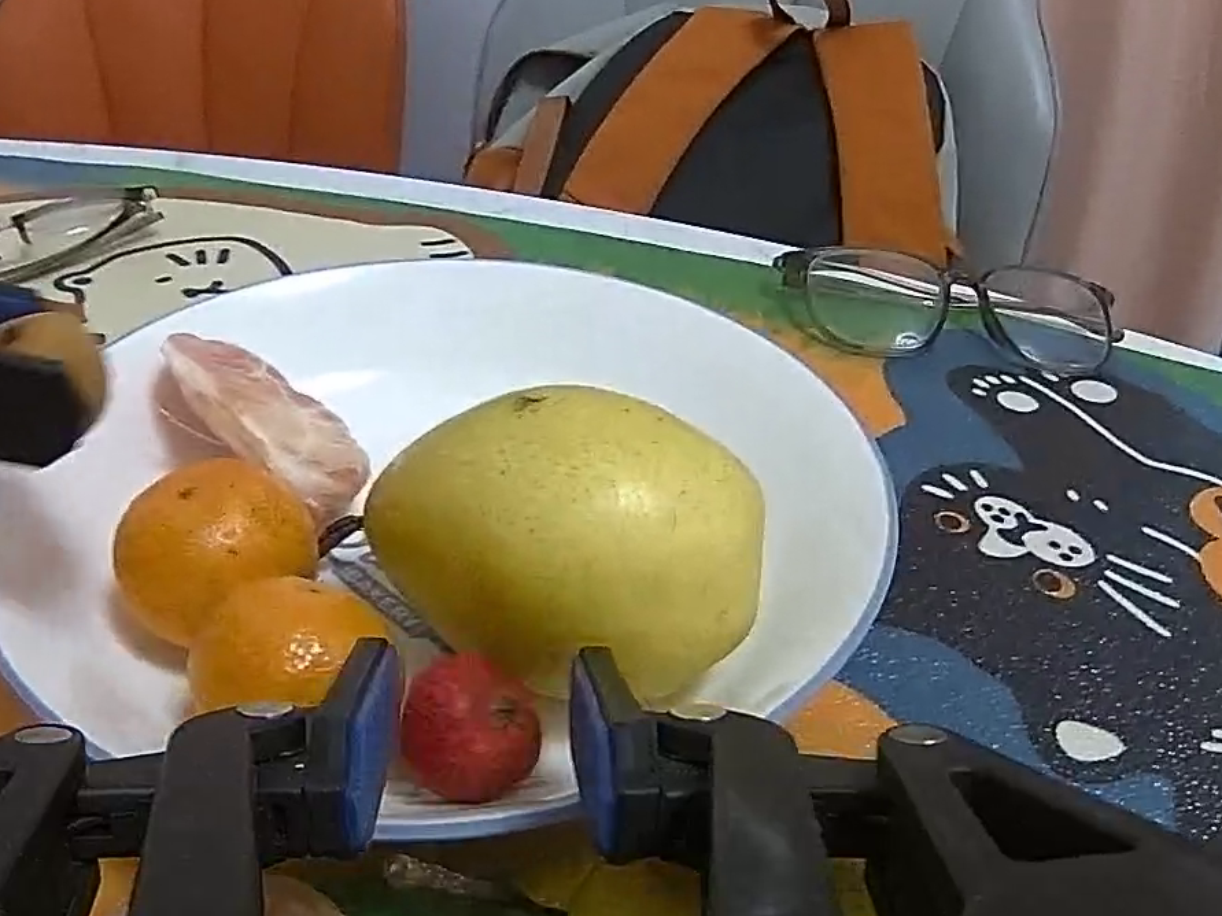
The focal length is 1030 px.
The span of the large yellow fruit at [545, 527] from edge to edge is 7.4 centimetres.
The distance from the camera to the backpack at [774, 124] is 65.3 centimetres.
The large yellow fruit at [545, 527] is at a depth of 18.0 centimetres.
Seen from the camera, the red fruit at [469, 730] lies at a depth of 17.1 centimetres.
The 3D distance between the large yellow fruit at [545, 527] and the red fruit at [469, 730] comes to 3.8 centimetres.
